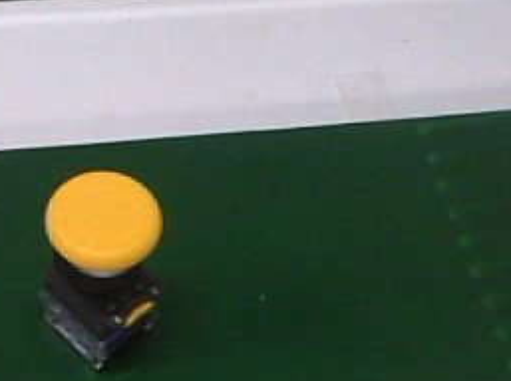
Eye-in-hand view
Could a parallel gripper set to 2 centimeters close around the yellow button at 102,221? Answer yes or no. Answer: no
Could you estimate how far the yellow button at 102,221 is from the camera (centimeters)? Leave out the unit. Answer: 31.6
